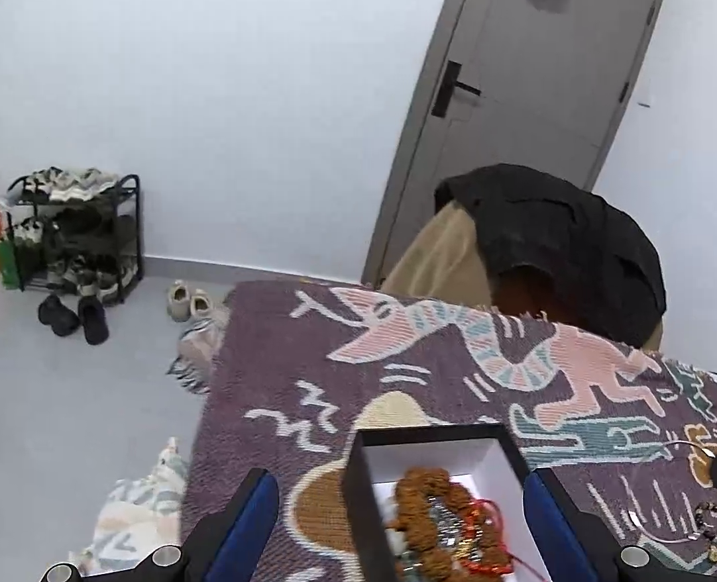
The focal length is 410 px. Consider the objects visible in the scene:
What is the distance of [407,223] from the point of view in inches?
67.33

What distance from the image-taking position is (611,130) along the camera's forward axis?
57.89 inches

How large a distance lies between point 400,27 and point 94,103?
1.238m

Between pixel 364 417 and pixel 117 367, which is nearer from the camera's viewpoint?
pixel 364 417

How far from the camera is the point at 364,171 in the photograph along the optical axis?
1596 mm

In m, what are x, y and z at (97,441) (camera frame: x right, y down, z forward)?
(-0.794, 0.402, 0.976)

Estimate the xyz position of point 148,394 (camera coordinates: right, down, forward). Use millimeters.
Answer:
(-699, 307, 1184)

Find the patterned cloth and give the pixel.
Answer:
[276, 427]

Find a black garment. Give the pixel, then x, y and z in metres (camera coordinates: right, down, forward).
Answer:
[561,255], at (0.338, -0.071, 0.628)

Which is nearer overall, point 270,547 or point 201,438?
point 270,547

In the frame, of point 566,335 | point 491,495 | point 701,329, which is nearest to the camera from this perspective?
point 491,495

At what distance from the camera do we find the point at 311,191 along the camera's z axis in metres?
1.629

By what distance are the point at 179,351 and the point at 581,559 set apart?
39.2 centimetres

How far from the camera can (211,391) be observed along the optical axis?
0.944ft

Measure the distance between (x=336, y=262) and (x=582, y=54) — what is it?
56.15 inches

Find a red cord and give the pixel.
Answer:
(484, 511)

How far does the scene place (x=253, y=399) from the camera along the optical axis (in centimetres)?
29.3

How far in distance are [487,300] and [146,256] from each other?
1616 mm

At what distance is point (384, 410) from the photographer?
1.042 feet

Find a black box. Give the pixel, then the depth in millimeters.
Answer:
[368, 540], 187 millimeters

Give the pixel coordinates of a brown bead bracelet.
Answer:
[429,488]

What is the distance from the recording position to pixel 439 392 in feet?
1.149
